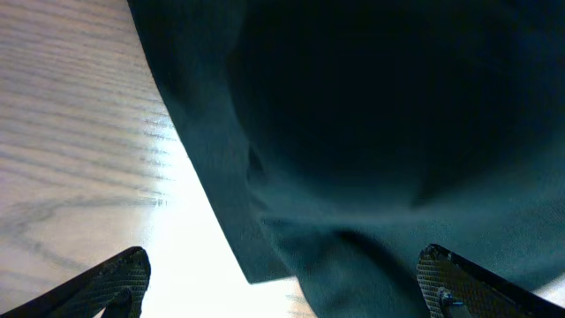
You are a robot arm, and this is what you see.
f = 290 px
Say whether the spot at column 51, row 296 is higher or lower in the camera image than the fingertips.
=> Lower.
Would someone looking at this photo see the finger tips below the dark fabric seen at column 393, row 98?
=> Yes.
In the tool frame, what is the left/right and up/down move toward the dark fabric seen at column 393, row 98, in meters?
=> Right by 0.053m, up by 0.038m.
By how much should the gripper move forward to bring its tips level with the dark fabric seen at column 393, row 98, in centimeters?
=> Roughly 6.4cm.
